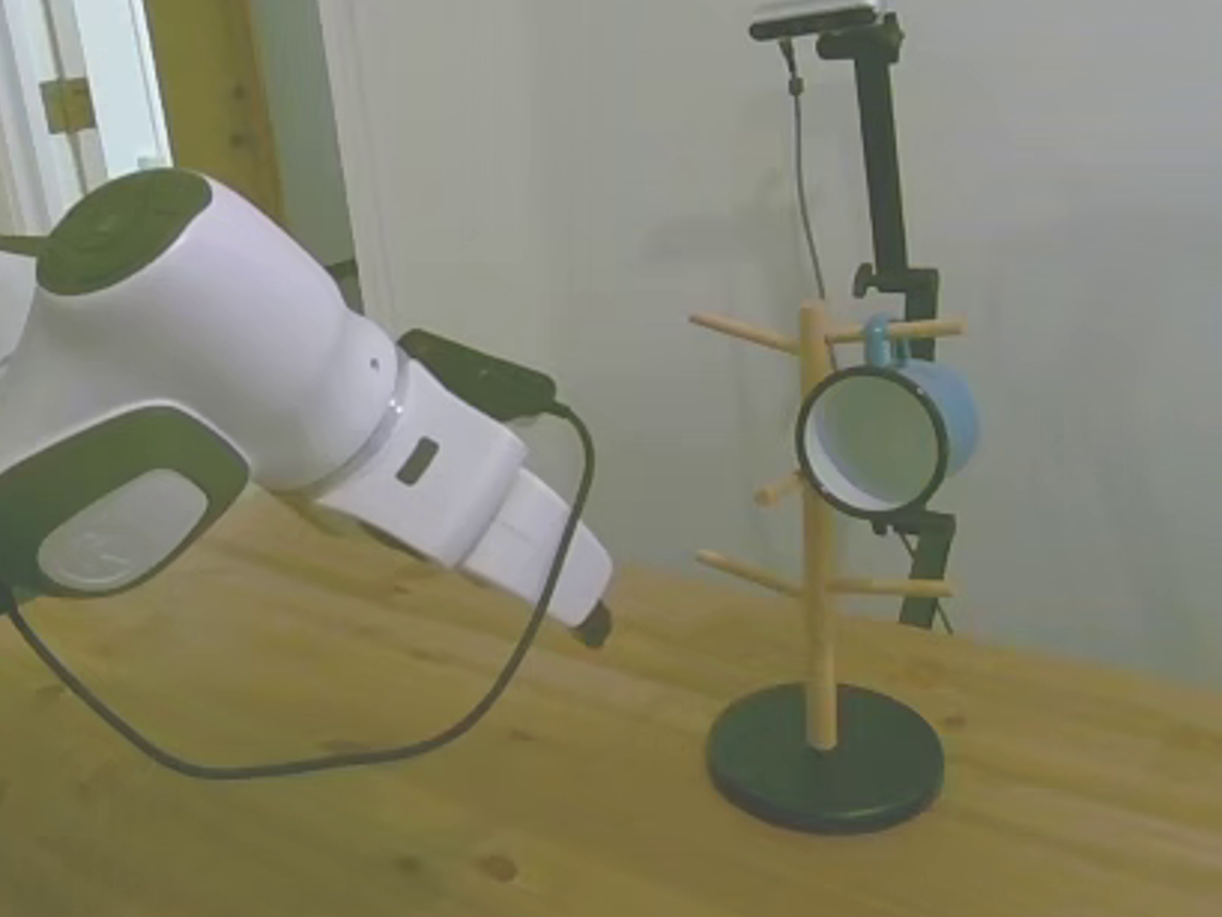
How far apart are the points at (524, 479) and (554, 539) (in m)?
0.03
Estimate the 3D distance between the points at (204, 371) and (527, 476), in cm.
14.5
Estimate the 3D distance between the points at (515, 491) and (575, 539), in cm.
3.7
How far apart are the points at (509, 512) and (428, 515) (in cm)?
3.7
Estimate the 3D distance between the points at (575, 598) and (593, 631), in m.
0.11
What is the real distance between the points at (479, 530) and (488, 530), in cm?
0.4
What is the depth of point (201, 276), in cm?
42.3
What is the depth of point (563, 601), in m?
0.51
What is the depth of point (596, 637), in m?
0.62
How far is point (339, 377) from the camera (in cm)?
47.5
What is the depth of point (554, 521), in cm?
49.9
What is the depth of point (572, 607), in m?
0.52
